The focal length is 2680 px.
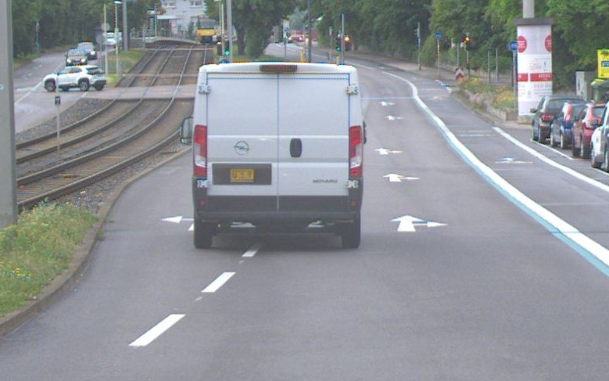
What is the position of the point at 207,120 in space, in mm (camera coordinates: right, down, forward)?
(-1116, -805, 30764)

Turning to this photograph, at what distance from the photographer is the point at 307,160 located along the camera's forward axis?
102ft

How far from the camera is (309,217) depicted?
30957 mm

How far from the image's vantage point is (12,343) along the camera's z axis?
1860 cm

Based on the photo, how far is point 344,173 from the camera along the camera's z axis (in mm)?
30984

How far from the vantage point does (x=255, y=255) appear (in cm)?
3046

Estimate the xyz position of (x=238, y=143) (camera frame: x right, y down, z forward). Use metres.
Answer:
(-0.76, -0.54, 30.92)

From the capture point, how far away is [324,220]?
102 ft

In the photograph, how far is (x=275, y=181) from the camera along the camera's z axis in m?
30.9

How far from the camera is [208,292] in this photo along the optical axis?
80.2 ft

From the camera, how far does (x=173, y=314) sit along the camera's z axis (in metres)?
21.5

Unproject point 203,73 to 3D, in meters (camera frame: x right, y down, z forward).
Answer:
(-1.16, -1.35, 30.95)
